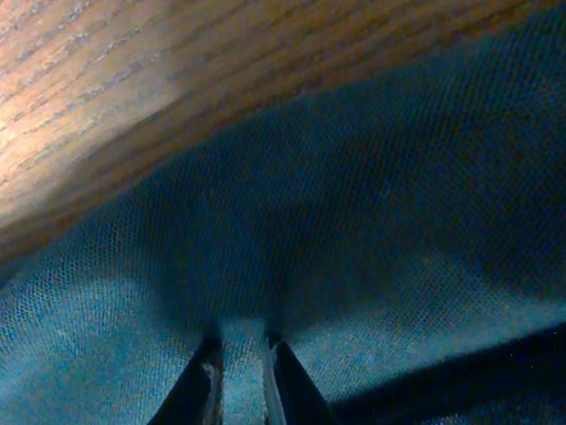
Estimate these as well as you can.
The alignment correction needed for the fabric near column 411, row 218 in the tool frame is 3.7 cm to the right and 3.3 cm up.
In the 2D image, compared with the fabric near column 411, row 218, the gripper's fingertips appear lower.
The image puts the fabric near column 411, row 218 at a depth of 9.1 cm.
